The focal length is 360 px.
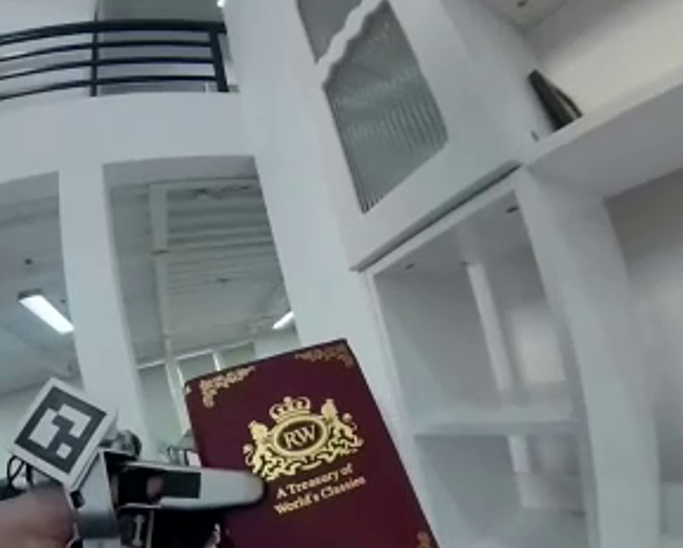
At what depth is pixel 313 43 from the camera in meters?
0.621

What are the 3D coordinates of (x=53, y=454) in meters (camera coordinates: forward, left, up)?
(0.184, 0.198, -0.108)

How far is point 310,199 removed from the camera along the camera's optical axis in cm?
141.1

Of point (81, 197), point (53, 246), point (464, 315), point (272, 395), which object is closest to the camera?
point (272, 395)

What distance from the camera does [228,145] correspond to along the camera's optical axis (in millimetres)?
1937

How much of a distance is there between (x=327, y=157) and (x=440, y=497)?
57.5cm

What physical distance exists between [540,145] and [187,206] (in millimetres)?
2614

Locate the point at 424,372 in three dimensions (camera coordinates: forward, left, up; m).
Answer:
(0.528, -0.128, -0.148)

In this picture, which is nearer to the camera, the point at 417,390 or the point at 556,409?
the point at 556,409

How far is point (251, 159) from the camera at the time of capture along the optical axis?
2008 millimetres

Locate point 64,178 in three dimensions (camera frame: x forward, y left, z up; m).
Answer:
(1.499, 1.273, 0.511)

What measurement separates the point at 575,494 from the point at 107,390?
159.3 cm

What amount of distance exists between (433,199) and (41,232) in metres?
2.777

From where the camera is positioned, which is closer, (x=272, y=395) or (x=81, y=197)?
(x=272, y=395)

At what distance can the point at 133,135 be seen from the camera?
67.32 inches

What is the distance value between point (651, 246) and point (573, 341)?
301 millimetres

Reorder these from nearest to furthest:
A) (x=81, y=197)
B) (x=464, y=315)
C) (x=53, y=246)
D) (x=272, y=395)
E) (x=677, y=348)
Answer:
(x=272, y=395)
(x=677, y=348)
(x=464, y=315)
(x=81, y=197)
(x=53, y=246)

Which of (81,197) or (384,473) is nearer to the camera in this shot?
(384,473)

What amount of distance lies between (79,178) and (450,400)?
1.846 meters

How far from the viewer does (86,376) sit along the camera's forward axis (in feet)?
4.109

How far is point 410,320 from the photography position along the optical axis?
54.8 centimetres

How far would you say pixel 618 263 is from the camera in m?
0.400

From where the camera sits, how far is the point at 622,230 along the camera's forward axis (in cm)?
46.8
